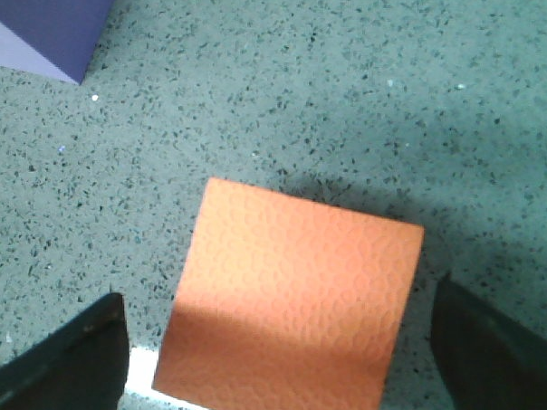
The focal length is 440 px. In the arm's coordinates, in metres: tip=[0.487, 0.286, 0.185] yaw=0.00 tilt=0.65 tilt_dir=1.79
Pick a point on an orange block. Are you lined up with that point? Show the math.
Orange block: pixel (293, 289)
Where the gripper would land if lowered straight down: (282, 319)
Offset right in the picture ≈ 0.004 m
Offset up in the picture ≈ 0.007 m
Picture right, in the arm's axes = (cos(yaw), sin(yaw)) = (cos(0.00), sin(0.00)) = (1.000, 0.000)
Picture up, in the arm's axes = (-sin(yaw), cos(yaw)) = (0.000, 1.000)
Move = offset right · picture right + offset up · picture up = 0.004 · (1.000, 0.000) + 0.007 · (0.000, 1.000) = (0.004, 0.007) m
Target = tip + move = (0.487, 0.286) + (0.004, 0.007) = (0.491, 0.293) m
Distance to move = √(0.004² + 0.007²) = 0.008 m
Lined up (within 0.02 m)? 0.008 < 0.02, so yes
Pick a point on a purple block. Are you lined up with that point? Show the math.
Purple block: pixel (40, 32)
Where the gripper would land if lowered straight down: (282, 319)
Offset right in the picture ≈ -0.096 m
Offset up in the picture ≈ 0.111 m
Picture right, in the arm's axes = (cos(yaw), sin(yaw)) = (cos(0.00), sin(0.00)) = (1.000, 0.000)
Picture up, in the arm's axes = (-sin(yaw), cos(yaw)) = (0.000, 1.000)
Move = offset right · picture right + offset up · picture up = -0.096 · (1.000, 0.000) + 0.111 · (0.000, 1.000) = (-0.096, 0.111) m
Target = tip + move = (0.487, 0.286) + (-0.096, 0.111) = (0.391, 0.397) m
Distance to move = √((-0.096)² + 0.111²) = 0.147 m
Lined up (within 0.02 m)? 0.147 ≥ 0.02, so no
